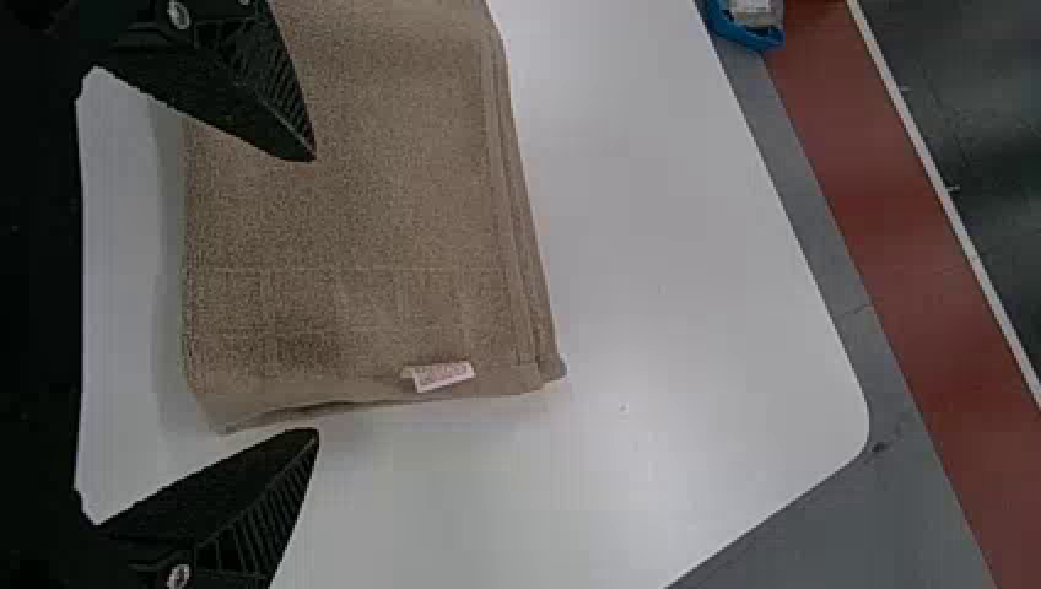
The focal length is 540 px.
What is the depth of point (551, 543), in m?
0.266
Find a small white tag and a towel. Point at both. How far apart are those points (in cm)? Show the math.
Small white tag: pixel (430, 376), depth ≈ 24.0 cm
Towel: pixel (362, 263), depth ≈ 25.6 cm
Gap in the image plane ≈ 6.3 cm
Depth gap = 25.6 - 24.0 = 1.6 cm
Straight-line distance = √(gap in the image plane² + depth gap²) = √(6.3² + 1.6²) = 6.5 cm
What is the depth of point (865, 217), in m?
2.045
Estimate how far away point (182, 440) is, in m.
0.210
